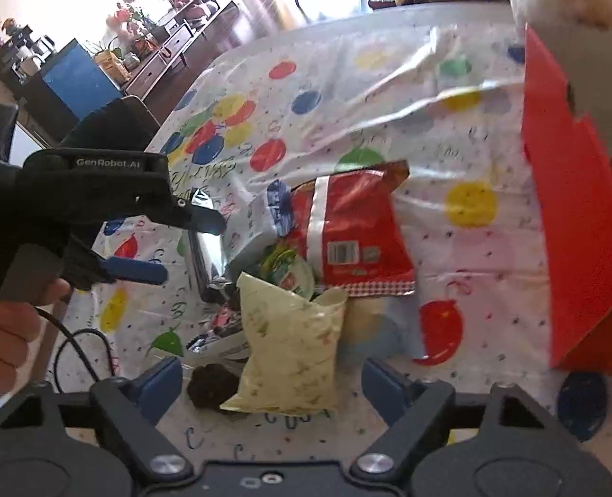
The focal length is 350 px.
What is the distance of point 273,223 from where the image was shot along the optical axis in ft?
0.775

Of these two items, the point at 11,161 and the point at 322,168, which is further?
the point at 11,161

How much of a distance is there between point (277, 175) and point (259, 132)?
0.084 metres

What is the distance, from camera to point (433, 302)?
212 mm

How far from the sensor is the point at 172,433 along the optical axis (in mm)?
217

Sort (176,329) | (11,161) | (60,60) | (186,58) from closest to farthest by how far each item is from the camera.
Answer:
(176,329) → (11,161) → (60,60) → (186,58)

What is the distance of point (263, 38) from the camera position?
21.74 inches

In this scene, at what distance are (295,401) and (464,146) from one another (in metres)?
0.240

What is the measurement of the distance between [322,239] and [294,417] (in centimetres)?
11.4

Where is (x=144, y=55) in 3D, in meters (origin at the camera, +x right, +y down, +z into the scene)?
(-1.257, -1.612, 2.355)

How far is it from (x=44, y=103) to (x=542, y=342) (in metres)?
2.458

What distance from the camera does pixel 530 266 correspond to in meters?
0.200

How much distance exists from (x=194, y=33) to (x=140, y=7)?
60.9 centimetres

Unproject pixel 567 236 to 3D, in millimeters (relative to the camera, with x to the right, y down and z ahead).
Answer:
(145, -10, 156)

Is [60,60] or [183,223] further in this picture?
[60,60]

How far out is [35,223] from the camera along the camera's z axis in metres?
0.154

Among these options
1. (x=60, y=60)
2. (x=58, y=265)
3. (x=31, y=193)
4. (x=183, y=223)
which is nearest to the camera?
(x=31, y=193)

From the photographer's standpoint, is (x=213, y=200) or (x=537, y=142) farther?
(x=213, y=200)

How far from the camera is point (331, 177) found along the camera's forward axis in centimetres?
25.8

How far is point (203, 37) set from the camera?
308.3 cm

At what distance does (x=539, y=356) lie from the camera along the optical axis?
169 millimetres

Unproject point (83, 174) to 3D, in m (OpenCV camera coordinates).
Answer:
(-0.111, -0.040, 0.151)

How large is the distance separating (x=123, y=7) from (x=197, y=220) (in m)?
3.313
